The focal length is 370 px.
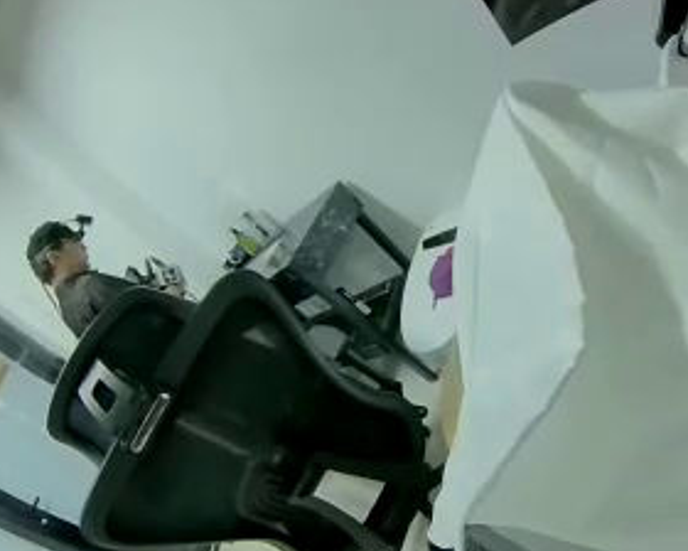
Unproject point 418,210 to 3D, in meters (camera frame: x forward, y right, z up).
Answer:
(1.546, 0.302, 0.277)

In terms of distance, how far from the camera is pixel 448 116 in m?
1.230

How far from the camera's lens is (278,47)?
127.9 centimetres

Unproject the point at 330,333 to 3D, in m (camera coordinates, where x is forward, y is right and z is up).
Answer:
(1.062, -0.041, -0.161)

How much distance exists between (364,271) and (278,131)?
74.5 cm

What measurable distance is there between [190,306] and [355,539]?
0.604 meters

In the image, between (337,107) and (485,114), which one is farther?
(337,107)

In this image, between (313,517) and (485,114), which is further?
(485,114)

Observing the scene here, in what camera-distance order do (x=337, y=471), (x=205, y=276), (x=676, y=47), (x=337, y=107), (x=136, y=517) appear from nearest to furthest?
(x=676, y=47) → (x=136, y=517) → (x=337, y=471) → (x=337, y=107) → (x=205, y=276)

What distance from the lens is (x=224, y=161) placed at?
1714 millimetres

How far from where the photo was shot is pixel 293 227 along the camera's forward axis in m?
1.827

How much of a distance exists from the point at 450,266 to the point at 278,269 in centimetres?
58.2

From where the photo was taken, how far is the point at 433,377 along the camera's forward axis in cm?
155.7

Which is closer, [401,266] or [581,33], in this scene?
[581,33]

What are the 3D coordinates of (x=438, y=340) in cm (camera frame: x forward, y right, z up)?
(107.1, 27.7, -19.1)

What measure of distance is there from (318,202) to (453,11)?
0.934 meters

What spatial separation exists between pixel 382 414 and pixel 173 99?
1.531 metres

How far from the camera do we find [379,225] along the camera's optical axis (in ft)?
5.485

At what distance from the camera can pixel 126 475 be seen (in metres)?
0.497

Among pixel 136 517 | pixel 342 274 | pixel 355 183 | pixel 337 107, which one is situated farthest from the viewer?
pixel 342 274

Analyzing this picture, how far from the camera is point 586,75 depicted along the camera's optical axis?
94.5 centimetres

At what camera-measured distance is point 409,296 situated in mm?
1313

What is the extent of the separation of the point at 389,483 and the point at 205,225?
1718mm
